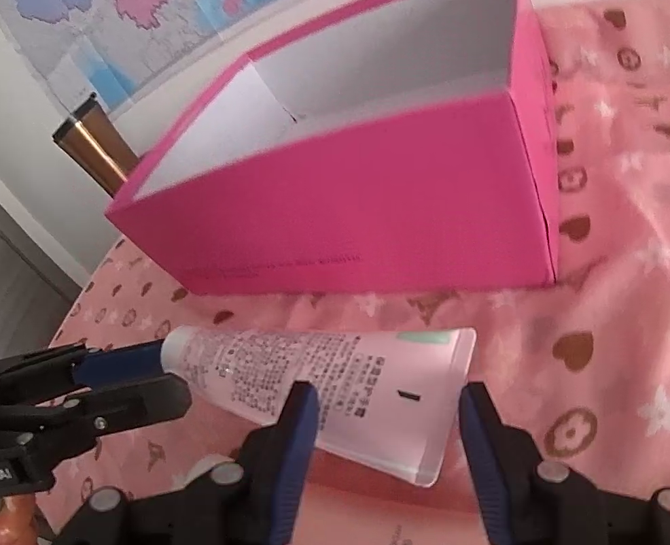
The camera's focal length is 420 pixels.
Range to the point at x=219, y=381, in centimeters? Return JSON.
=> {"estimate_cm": 16.0}
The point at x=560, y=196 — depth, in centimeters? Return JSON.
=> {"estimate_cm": 21.3}
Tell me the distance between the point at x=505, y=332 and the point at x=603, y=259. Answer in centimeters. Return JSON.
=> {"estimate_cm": 6.0}
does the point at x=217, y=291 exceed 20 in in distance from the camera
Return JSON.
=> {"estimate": false}
